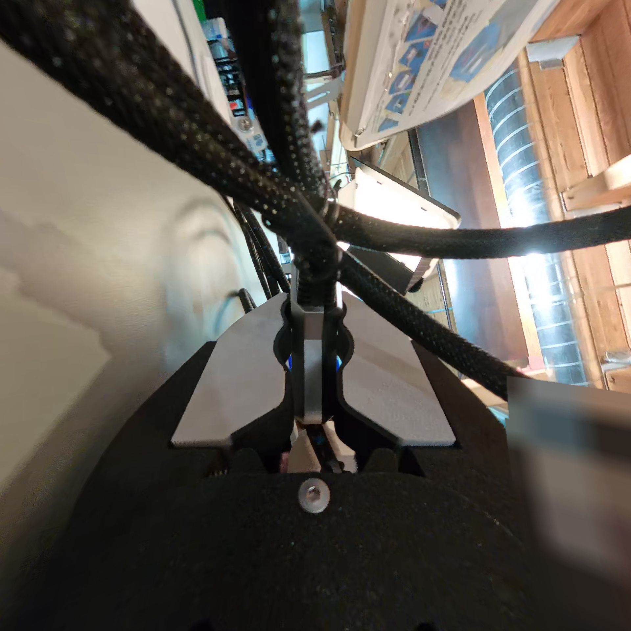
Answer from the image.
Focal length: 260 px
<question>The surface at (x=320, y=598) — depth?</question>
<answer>It's about 3.8 cm away.</answer>
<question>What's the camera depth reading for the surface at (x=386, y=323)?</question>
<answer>About 10.3 cm.</answer>
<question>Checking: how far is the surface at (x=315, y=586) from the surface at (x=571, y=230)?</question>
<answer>9.0 cm or so.</answer>
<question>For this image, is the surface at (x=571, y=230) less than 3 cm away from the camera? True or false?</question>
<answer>false</answer>
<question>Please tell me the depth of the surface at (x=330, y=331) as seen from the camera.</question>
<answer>It's roughly 10.2 cm from the lens.</answer>
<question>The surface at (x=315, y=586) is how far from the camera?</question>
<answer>Looks like 4.0 cm.</answer>
